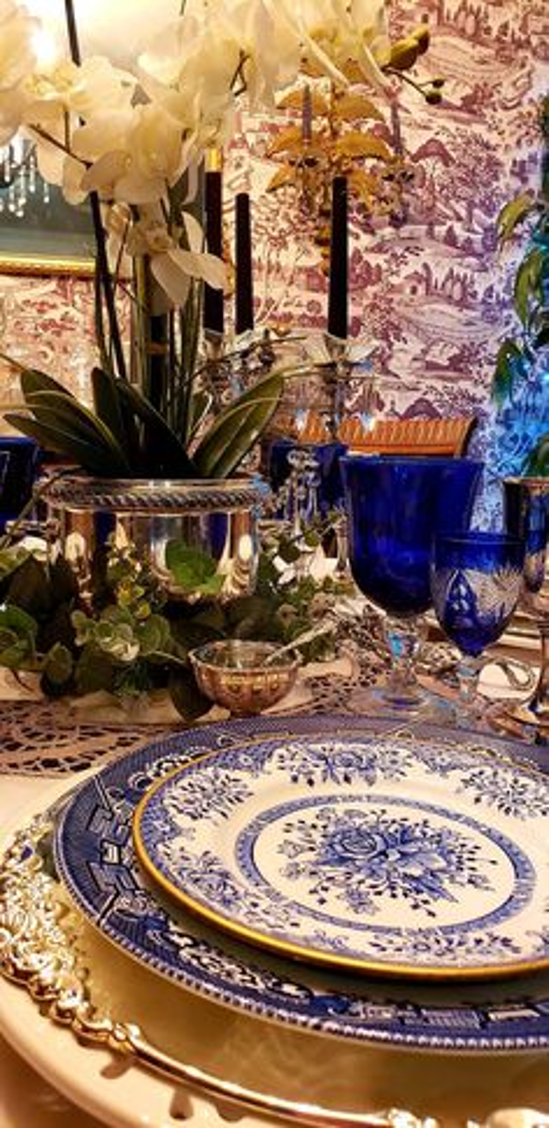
Operator: Give me the depth of the silver vase. Roughly is fine. Tell me briefly.
Robot: Around 113 centimetres.
Operator: how far away is point column 261, row 801 from the camera in this shot
Roughly is fine. Tell me briefly.
Robot: About 88 centimetres from the camera.
Operator: Find the depth of the white orchid flower located at column 131, row 154. Roughly is fine. Tell me briefly.
Robot: It's about 104 centimetres away.
Operator: When you look at this photo, can you tell me which of the two, the small silver dish or the black taper candle located at column 338, row 263, is positioned farther away from the camera that took it? Tell me briefly.
Robot: I think the black taper candle.
Operator: If you stretched a string from the white orchid flower located at column 131, row 154 straight to the green leaf located at column 238, row 429, how long would it be? Roughly is fine. Tell me briefly.
Robot: The distance is about 27 centimetres.
Operator: Which is farther away in this picture, the green leaf located at column 238, row 429 or point column 308, row 805? Tell me briefly.
Robot: Farther: the green leaf located at column 238, row 429
